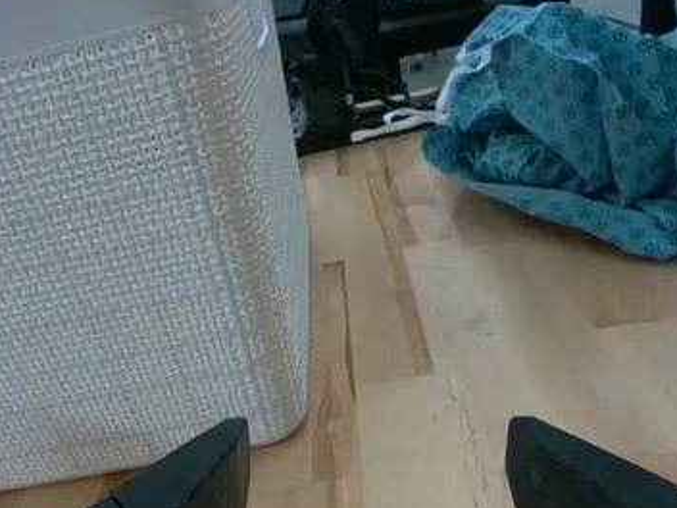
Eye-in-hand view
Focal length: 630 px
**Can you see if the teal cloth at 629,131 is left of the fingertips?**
No

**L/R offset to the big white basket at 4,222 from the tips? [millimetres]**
140 millimetres left

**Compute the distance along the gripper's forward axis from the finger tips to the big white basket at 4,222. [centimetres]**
About 15.4 centimetres

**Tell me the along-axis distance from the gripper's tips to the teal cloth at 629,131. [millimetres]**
About 300 millimetres

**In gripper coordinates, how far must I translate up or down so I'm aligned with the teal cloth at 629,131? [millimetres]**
41 millimetres up

